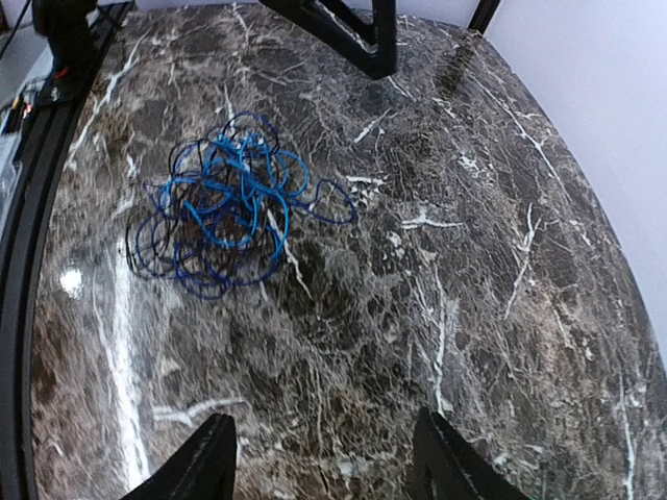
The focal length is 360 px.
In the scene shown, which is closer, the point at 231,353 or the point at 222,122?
the point at 231,353

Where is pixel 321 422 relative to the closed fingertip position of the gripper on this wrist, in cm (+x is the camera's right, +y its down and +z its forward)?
(-0.2, 7.4, 14.8)

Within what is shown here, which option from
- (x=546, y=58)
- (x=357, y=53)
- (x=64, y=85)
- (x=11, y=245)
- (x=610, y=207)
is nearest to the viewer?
(x=357, y=53)

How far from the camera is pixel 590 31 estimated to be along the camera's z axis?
1.298ft

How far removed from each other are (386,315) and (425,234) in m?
0.10

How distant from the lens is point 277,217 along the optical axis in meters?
0.32

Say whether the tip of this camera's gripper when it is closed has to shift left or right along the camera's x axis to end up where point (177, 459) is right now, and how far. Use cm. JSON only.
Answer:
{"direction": "left", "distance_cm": 3.3}

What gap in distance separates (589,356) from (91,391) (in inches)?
18.68

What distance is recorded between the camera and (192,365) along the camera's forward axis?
24.5 cm

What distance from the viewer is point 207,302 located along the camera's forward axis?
0.884 ft

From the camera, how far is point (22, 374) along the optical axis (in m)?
0.21

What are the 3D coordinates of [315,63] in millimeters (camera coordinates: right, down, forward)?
(-12, -256, 443)

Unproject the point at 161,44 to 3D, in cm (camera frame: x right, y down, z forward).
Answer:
(-23.5, -29.8, 42.1)

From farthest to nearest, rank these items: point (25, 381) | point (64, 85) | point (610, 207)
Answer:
point (610, 207) > point (64, 85) > point (25, 381)

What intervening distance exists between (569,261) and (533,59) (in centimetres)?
43.5

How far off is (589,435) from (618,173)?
38.7 centimetres

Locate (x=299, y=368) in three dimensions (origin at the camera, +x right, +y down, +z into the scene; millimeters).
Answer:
(-18, 88, 259)

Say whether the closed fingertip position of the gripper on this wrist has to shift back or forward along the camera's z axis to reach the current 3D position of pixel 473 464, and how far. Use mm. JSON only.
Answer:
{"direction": "back", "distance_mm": 30}

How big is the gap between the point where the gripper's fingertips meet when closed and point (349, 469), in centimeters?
17.4

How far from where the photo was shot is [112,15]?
45.3 cm

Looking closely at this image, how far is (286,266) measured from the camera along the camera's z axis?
0.971 feet

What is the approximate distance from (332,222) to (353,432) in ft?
0.59

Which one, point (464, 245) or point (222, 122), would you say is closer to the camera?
point (464, 245)

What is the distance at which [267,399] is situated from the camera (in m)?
0.24

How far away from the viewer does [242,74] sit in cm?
40.6

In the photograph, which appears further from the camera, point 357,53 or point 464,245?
point 464,245

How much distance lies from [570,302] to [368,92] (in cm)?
35.5
